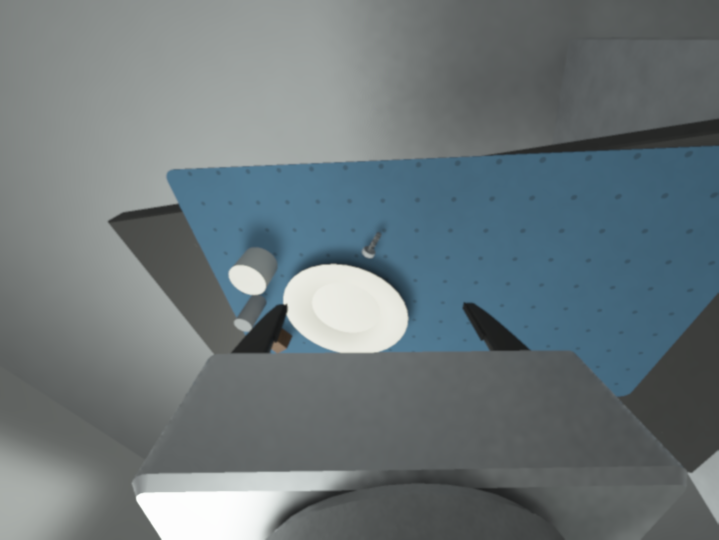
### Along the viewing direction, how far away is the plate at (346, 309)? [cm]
About 39.1cm.

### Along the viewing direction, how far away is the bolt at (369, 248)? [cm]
About 31.7cm.

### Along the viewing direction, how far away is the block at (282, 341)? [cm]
About 43.4cm.

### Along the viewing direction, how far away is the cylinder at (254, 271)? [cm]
About 33.1cm.

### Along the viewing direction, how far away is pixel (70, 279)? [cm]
About 194.7cm.

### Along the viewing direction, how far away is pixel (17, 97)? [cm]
About 121.6cm.

